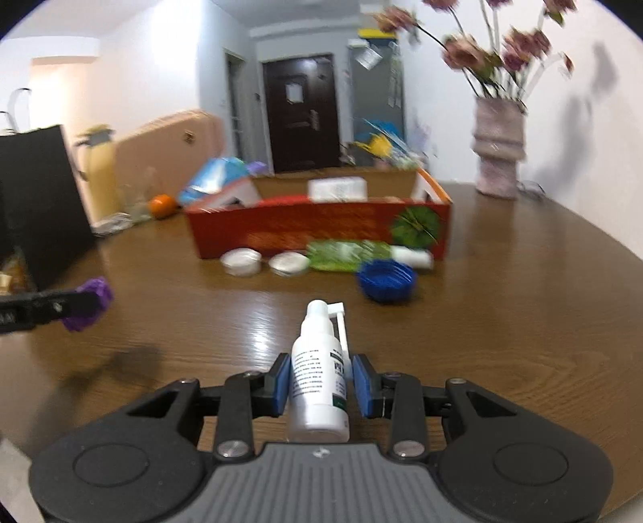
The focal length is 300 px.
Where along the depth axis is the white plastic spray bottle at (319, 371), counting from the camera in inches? Approximately 4.8 inches.
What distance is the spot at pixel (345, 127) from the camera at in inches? Close to 167.4 inches.
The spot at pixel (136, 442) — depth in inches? About 2.0 inches from the camera.
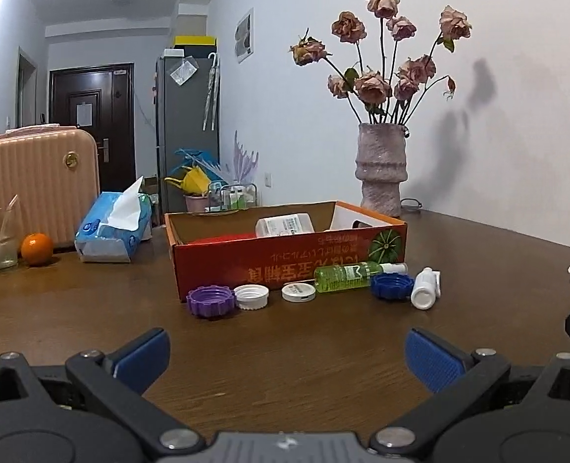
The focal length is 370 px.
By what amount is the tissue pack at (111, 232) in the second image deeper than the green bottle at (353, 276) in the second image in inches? Looks like 3.6 inches.
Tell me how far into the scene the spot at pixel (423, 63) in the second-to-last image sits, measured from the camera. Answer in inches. It's roughly 64.2 inches from the lens.
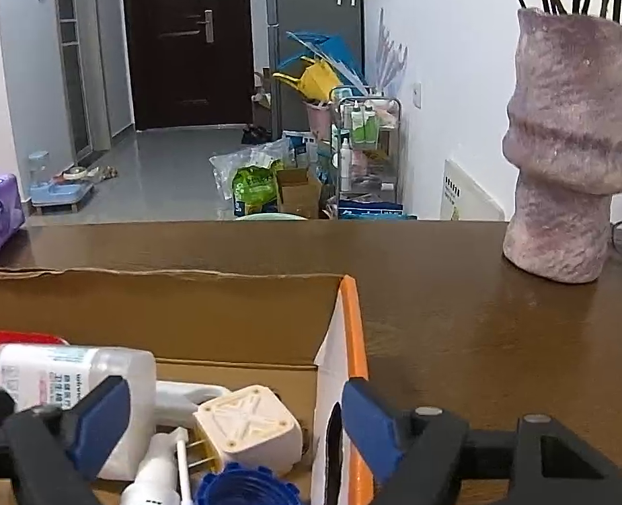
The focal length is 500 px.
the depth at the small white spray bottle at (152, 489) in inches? I'd say 7.5 inches.
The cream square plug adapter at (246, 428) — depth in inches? 8.9 inches from the camera.
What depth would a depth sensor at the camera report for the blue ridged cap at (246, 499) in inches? Somewhere near 7.8 inches.
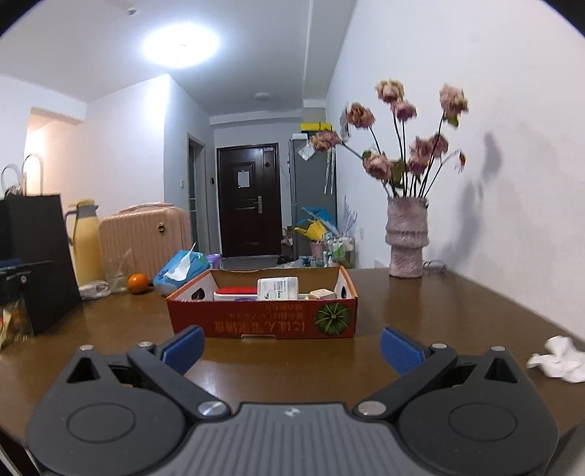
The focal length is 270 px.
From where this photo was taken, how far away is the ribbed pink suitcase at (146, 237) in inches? It's roughly 29.0 inches from the lens.
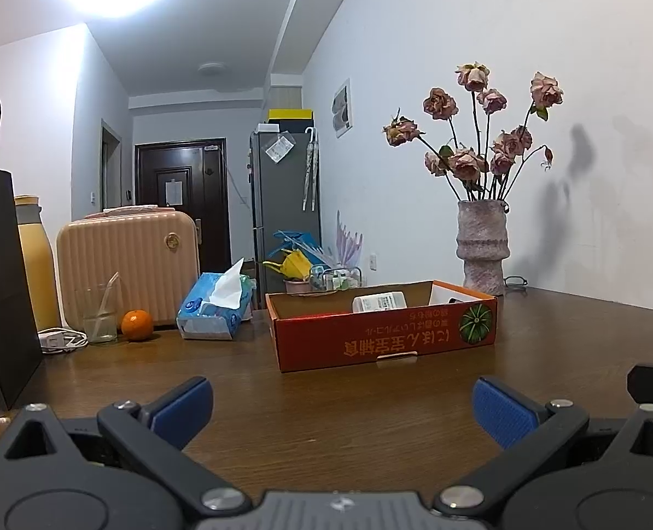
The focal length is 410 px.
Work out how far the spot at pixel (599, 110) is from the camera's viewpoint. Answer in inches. I'd say 29.6 inches.
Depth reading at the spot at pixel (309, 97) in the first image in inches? I'd say 159.1 inches.
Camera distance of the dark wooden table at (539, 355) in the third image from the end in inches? It's roughly 13.2 inches from the lens.
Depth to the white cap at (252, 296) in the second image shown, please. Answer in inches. I'd say 16.2 inches.
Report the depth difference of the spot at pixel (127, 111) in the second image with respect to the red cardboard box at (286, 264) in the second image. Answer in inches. It's 154.7 inches deeper.
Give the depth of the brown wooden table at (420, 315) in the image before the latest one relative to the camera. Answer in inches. Maybe 19.7 inches.
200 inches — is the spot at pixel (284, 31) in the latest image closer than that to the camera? Yes.
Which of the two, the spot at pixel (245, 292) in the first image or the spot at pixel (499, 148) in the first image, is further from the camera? The spot at pixel (499, 148) in the first image is deeper.
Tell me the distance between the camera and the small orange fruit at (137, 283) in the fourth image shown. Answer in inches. It's roughly 27.2 inches from the lens.
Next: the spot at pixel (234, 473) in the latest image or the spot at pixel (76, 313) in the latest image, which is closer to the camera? It looks like the spot at pixel (234, 473) in the latest image is nearer.
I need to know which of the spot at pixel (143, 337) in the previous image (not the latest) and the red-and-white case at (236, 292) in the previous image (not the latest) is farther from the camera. Probably the red-and-white case at (236, 292) in the previous image (not the latest).
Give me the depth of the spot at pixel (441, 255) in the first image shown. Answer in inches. About 13.0 inches.
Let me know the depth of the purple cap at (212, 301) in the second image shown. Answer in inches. About 15.4 inches from the camera.
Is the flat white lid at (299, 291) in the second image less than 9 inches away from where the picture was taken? No.
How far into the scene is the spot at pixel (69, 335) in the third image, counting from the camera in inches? 12.1 inches from the camera.
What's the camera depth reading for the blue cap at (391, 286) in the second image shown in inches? 16.6 inches.
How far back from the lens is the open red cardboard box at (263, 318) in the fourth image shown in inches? About 17.0 inches from the camera.
